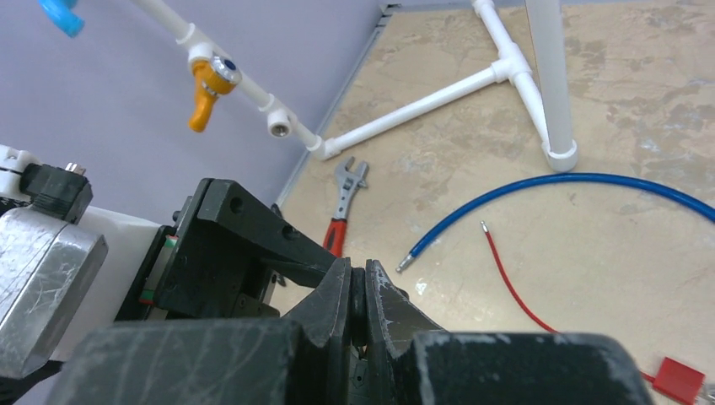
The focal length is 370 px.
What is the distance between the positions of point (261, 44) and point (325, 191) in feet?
0.97

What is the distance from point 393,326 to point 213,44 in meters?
0.52

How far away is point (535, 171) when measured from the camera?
509 millimetres

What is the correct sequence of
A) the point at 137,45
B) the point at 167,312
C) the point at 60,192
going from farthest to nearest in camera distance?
1. the point at 137,45
2. the point at 167,312
3. the point at 60,192

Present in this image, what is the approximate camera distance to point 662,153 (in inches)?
17.38

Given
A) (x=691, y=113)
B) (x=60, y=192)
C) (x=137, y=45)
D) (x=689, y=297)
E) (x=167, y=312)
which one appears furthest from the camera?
(x=137, y=45)

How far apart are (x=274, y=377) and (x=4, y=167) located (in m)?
0.13

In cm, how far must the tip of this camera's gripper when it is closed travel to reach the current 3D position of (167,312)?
8.5

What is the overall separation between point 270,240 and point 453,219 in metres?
0.40

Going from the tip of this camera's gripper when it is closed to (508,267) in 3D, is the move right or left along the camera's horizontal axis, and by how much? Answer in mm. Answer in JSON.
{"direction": "right", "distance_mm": 189}

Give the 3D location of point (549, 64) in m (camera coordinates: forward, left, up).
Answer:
(0.330, -0.168, 0.130)

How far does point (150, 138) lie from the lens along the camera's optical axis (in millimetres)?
575

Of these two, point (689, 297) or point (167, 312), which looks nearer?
point (167, 312)

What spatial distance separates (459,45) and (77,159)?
0.65 m

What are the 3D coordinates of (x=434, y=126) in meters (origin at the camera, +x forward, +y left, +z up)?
(0.625, -0.120, 0.139)

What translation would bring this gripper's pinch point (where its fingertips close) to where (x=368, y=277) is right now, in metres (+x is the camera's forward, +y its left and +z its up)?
(-0.030, -0.003, 0.004)

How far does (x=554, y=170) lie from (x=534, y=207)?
0.188 feet

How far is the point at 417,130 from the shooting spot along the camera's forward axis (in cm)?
63.9

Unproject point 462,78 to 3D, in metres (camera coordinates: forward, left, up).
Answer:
(0.639, -0.172, 0.225)

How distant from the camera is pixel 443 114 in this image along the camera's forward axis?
627 millimetres

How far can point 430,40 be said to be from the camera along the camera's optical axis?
717 mm

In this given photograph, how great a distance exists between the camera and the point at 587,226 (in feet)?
1.47

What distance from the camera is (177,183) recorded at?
0.63 metres

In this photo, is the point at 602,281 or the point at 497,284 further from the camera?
the point at 497,284

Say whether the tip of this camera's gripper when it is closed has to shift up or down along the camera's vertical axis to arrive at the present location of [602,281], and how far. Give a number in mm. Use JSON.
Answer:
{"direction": "down", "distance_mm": 59}

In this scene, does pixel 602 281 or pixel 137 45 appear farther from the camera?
pixel 137 45

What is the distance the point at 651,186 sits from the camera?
0.43 metres
